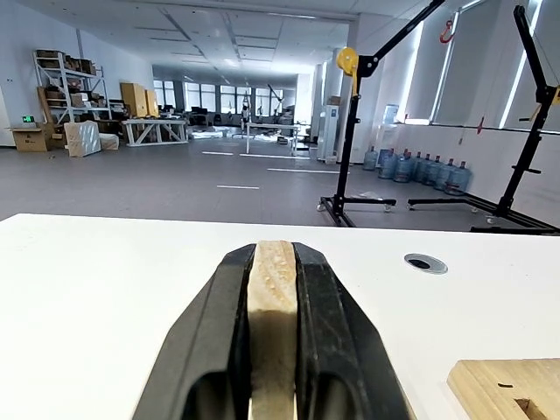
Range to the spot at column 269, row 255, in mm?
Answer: The spot at column 269, row 255 sits about 83 millimeters away.
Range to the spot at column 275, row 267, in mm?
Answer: The spot at column 275, row 267 sits about 77 millimeters away.
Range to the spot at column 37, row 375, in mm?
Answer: The spot at column 37, row 375 sits about 207 millimeters away.
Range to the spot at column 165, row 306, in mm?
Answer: The spot at column 165, row 306 sits about 289 millimeters away.
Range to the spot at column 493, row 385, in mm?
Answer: The spot at column 493, row 385 sits about 194 millimeters away.
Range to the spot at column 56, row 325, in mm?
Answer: The spot at column 56, row 325 sits about 256 millimeters away.
